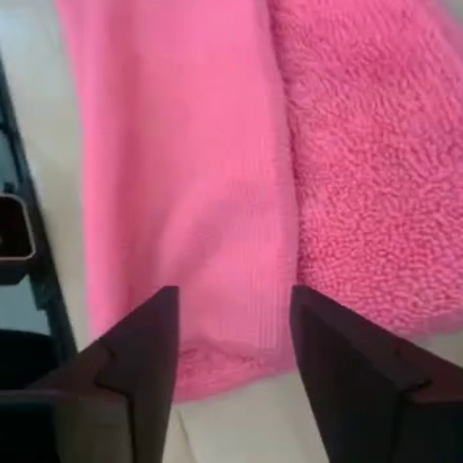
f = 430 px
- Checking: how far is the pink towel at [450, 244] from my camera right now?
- ~11.4 cm
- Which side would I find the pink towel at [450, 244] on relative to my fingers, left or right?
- right
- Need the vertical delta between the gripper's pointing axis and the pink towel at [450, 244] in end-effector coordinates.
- 1.2 cm up
